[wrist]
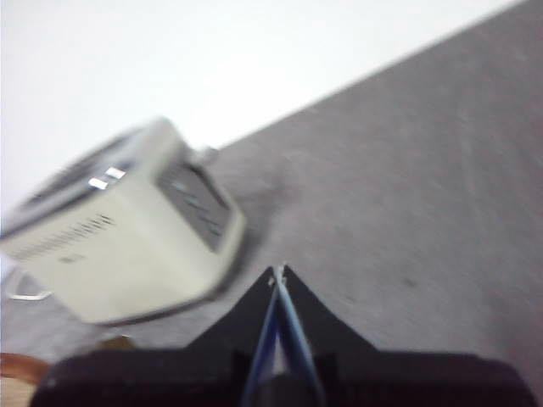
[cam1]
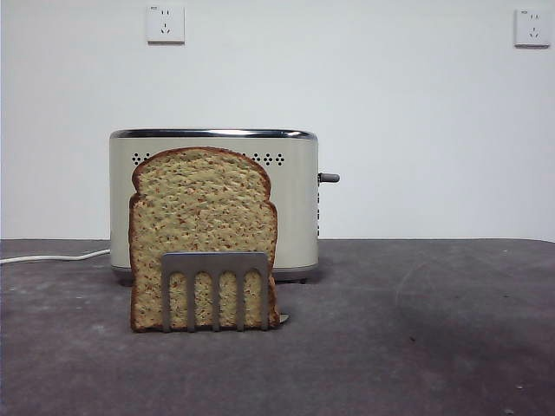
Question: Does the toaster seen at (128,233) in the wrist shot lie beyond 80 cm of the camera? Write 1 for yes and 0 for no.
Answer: 0

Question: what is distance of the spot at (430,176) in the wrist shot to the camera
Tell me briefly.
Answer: Maybe 40.2 cm.

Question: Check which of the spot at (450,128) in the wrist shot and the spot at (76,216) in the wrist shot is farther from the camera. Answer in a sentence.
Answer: The spot at (450,128) in the wrist shot is the farther one.

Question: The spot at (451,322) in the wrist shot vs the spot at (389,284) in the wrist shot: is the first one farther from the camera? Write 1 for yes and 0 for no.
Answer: 0

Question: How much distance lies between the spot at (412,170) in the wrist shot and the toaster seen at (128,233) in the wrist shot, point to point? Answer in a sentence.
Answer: It comes to 30.7 cm.

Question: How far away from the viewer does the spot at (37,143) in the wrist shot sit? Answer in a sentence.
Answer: It's about 89.5 cm away.

